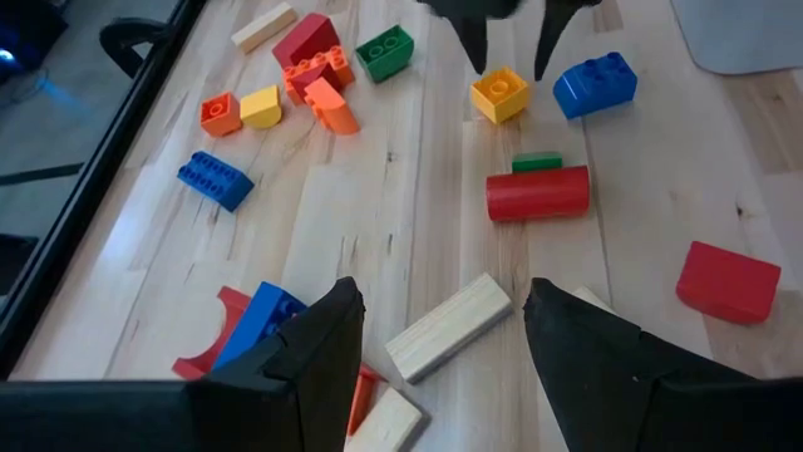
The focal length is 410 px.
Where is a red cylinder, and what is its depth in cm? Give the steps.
Location: (537, 192)
Edges: (485, 199), (589, 190)
Size in the image = sqrt((589 - 485)^2 + (199 - 190)^2) = 104 px
Real size ≈ 6.2 cm
Depth = focal length * real size / size in the image = 410 * 6.2 / 104 = 24.4 cm
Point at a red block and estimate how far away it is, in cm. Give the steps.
Location: (725, 281)
Edges: (717, 318), (737, 252)
Size in the image = sqrt((737 - 717)^2 + (318 - 252)^2) = 69 px
Real size ≈ 3.5 cm
Depth = focal length * real size / size in the image = 410 * 3.5 / 69 = 20.8 cm
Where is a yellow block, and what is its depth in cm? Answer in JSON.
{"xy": [499, 93], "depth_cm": 30.4}
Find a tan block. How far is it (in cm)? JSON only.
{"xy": [448, 329], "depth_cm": 23.4}
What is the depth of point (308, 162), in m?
0.353
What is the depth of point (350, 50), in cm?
41.6
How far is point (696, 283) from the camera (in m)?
0.206
